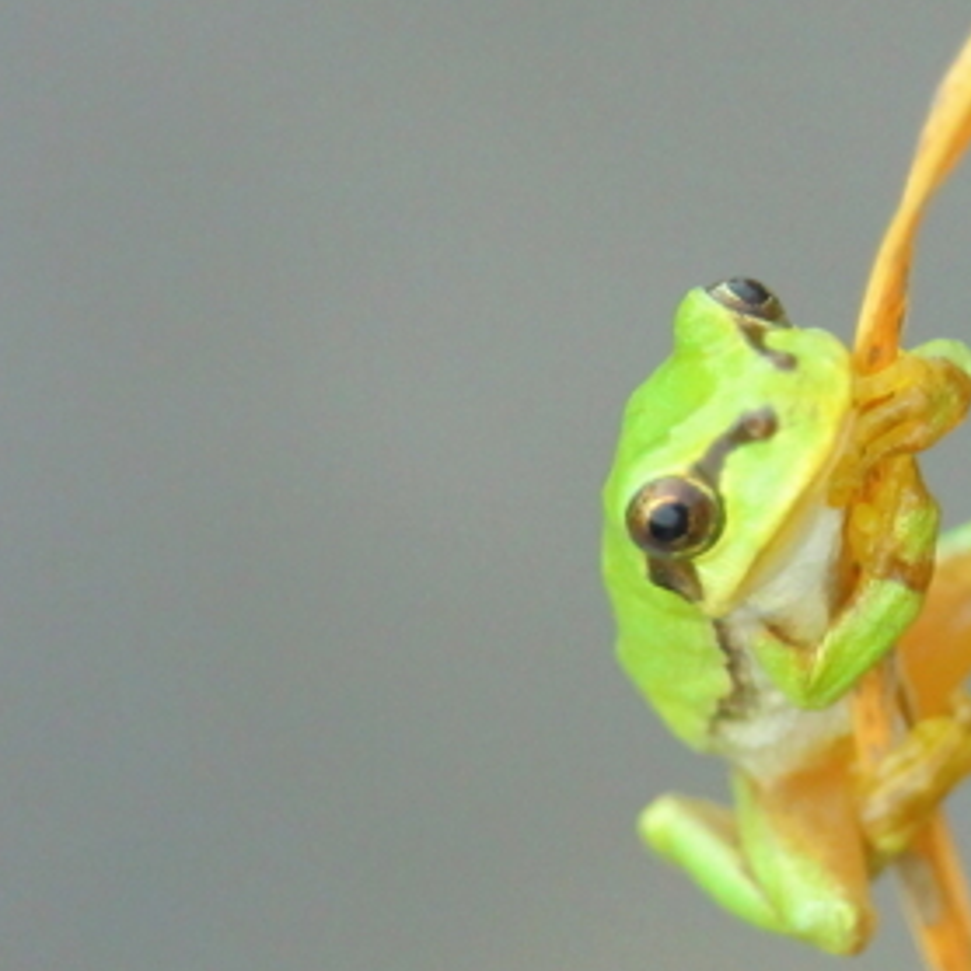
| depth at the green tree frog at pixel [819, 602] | 5.0 in. |
